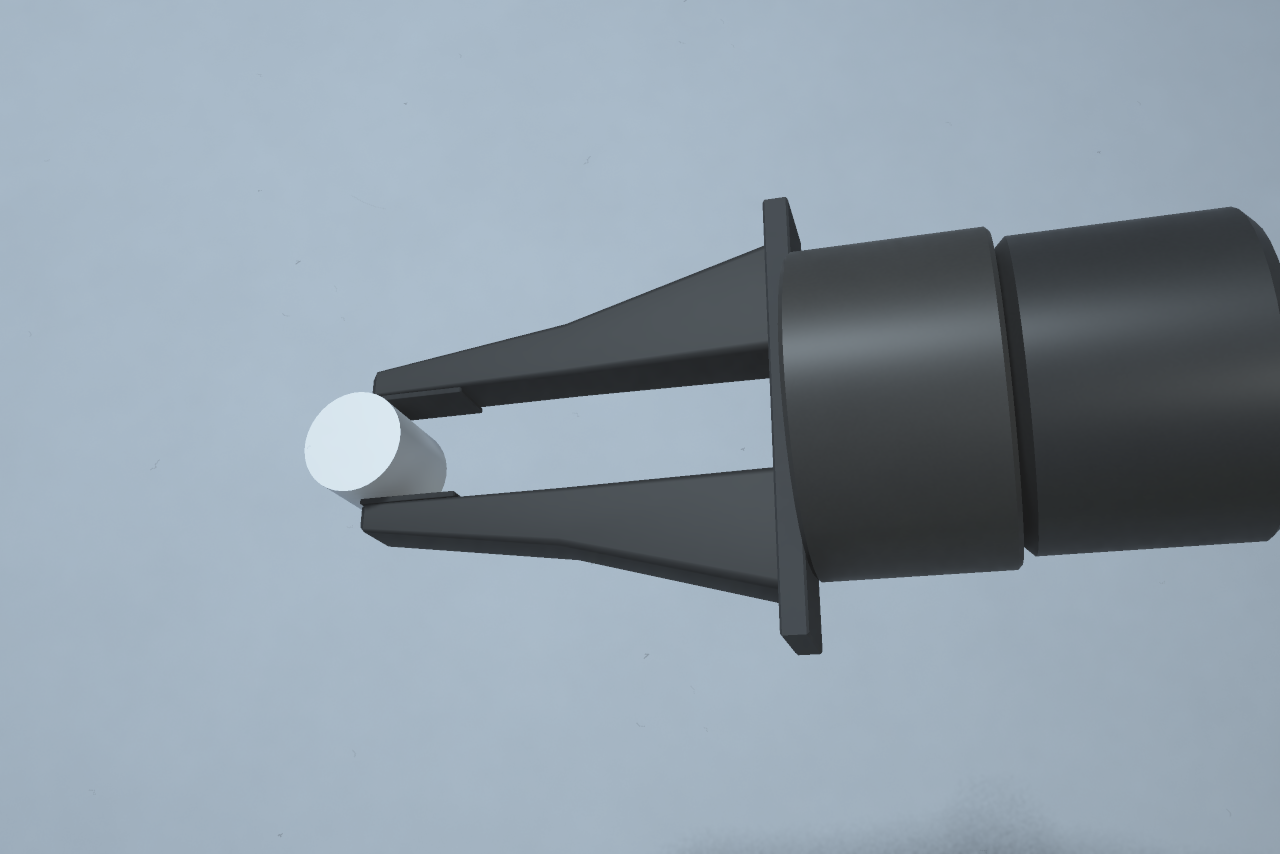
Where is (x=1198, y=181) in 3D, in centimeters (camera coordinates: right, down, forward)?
(30.2, -13.3, 65.0)

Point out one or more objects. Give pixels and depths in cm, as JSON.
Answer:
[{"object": "cylinder", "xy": [372, 451], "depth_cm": 28.3}]

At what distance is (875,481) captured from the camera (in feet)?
0.77

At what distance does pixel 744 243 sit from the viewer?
0.63 m

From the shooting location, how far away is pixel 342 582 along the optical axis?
548 millimetres

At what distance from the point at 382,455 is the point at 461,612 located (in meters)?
0.27

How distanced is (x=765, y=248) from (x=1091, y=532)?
0.312 feet

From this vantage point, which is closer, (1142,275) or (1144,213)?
(1142,275)

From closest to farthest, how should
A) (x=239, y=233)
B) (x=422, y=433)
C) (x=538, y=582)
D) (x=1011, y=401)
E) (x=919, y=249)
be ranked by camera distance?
(x=1011, y=401), (x=919, y=249), (x=422, y=433), (x=538, y=582), (x=239, y=233)

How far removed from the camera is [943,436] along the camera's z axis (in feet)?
0.75

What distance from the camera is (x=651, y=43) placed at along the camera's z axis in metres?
0.68

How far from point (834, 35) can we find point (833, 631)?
34.4 cm

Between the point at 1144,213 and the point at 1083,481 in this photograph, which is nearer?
the point at 1083,481

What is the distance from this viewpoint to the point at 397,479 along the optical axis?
28.6 cm

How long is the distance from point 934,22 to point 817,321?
514 millimetres

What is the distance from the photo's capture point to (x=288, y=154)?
63.9 cm

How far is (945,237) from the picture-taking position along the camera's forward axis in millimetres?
250

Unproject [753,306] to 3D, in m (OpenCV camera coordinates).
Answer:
(0.026, -0.027, 0.275)
